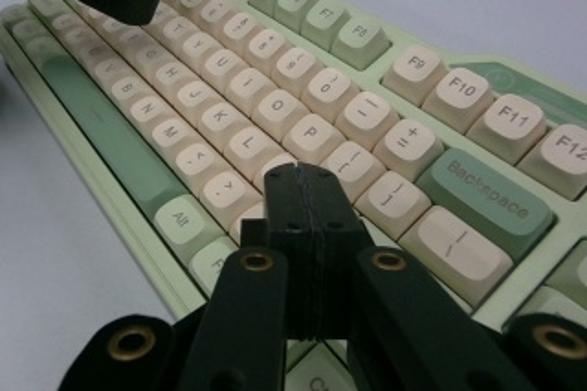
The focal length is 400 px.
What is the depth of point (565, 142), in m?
0.120
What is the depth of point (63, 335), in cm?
15.2
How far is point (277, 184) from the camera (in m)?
0.094
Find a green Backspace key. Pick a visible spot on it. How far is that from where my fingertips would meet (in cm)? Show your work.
Where the fingertips would meet: pixel (293, 193), depth: about 11.2 cm
Green Backspace key: pixel (485, 197), depth: about 11.8 cm
Ahead = object depth - fingertip depth = 11.8 - 11.2 = 0.6 cm
Right of the fingertips: about 5.8 cm
Down from the fingertips: about 0.1 cm
Total distance = sqrt(ahead^2 + right^2 + down^2) = sqrt(0.6^2 + 5.8^2 + 0.1^2) = 5.8 cm
